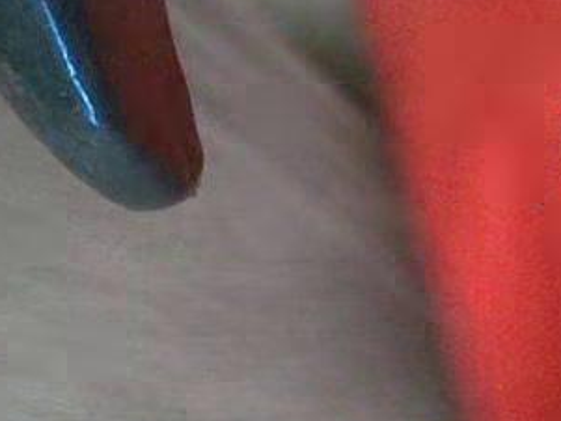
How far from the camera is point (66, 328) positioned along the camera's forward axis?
16.8cm

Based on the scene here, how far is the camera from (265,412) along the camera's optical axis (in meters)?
0.185

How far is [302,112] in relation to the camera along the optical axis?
0.782 ft

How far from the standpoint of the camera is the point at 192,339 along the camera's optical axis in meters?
0.180

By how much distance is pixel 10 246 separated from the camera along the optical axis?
0.165 metres

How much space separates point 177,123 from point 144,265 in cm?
8.9

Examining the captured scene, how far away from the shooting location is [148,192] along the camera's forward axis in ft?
0.296

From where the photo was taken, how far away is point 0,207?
0.165 metres

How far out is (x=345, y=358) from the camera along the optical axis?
0.196 m

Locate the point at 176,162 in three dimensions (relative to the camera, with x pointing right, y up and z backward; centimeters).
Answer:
(-1.2, 0.6, -9.1)

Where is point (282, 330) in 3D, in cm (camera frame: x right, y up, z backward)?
(0.1, -3.1, -19.1)

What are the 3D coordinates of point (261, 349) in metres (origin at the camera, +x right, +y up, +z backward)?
(-0.004, -0.035, -0.188)

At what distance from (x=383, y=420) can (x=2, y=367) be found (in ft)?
0.312

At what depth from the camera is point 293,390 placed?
7.44 inches
